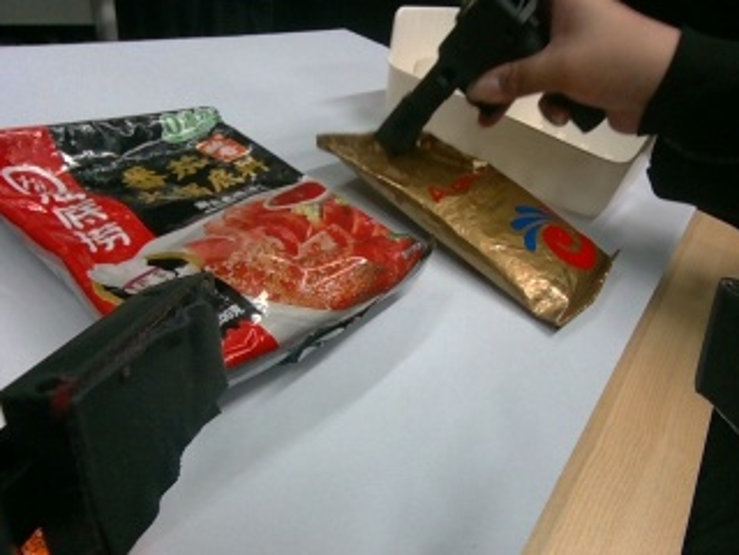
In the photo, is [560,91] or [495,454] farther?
[560,91]

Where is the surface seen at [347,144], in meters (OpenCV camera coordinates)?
(-0.014, -0.088, 0.333)

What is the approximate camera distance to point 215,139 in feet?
1.041

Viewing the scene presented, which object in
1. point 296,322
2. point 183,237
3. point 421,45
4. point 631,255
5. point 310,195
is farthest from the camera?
point 421,45

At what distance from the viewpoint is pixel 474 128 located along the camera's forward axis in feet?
1.293

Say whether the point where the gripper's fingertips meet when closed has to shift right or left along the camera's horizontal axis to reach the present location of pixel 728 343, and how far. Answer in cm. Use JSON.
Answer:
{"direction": "right", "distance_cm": 4.0}

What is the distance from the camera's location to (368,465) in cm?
18.6

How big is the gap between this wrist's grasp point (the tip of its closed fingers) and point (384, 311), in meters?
0.145

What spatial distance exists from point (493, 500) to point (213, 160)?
0.773 feet

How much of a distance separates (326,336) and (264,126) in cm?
25.6

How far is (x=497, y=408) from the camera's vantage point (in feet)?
0.716

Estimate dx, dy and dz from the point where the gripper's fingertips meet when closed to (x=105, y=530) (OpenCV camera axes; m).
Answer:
(-0.052, 0.024, -0.048)

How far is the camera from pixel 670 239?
38.9 cm

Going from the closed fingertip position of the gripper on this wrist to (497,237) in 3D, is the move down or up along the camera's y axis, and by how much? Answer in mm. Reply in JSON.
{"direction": "up", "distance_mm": 31}

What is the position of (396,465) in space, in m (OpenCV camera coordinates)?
(0.010, 0.071, 0.188)

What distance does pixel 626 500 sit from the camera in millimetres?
213

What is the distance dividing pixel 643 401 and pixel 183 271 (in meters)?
0.242

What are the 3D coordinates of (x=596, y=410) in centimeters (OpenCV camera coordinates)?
(11.9, 7.0, 25.2)

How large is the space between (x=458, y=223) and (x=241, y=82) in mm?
278

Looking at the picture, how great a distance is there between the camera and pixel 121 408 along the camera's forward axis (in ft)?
0.221

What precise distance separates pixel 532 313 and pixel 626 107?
0.432 feet

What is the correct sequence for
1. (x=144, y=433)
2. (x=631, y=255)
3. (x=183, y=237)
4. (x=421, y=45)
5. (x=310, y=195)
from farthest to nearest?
1. (x=421, y=45)
2. (x=631, y=255)
3. (x=310, y=195)
4. (x=183, y=237)
5. (x=144, y=433)

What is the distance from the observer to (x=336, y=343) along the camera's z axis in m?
0.232

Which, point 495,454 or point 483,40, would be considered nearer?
point 495,454

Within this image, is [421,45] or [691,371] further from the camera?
[421,45]

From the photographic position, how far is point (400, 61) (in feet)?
1.453

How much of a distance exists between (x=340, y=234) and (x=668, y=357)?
21.7 cm
